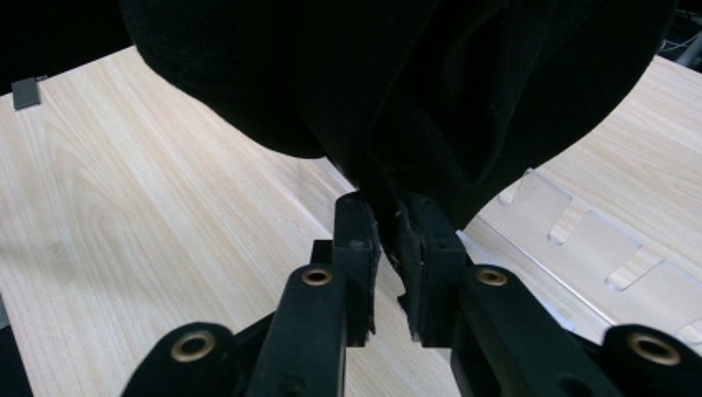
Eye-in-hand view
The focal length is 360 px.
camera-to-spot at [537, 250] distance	24.4 cm
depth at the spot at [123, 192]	28.0 cm
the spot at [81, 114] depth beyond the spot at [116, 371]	12.0 cm
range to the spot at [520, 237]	25.2 cm
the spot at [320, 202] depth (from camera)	27.6 cm
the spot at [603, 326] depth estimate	22.1 cm
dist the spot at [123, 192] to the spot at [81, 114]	11.2 cm
